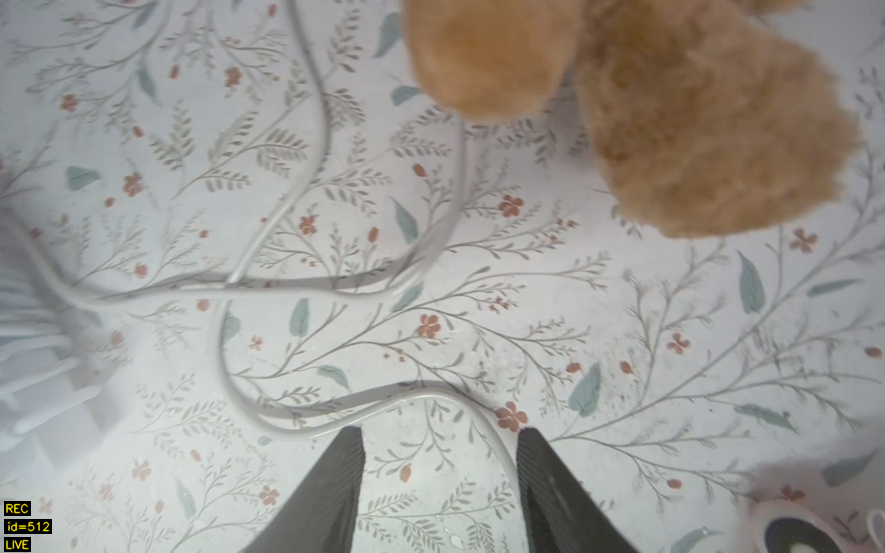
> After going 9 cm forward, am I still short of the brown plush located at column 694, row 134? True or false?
False.
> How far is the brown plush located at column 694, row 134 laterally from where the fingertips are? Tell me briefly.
8 cm to the right, more or less.
